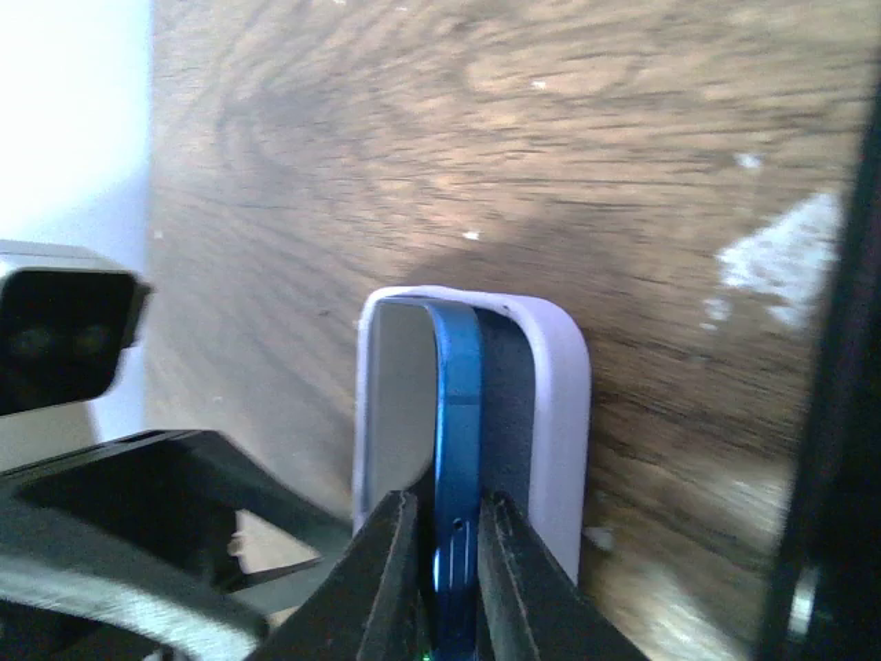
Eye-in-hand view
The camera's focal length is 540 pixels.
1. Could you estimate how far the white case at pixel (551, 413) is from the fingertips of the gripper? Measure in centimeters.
2.8 cm
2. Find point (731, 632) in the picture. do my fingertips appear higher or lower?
higher
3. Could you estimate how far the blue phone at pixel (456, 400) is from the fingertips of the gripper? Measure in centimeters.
2.7 cm
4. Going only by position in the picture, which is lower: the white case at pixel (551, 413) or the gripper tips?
the gripper tips
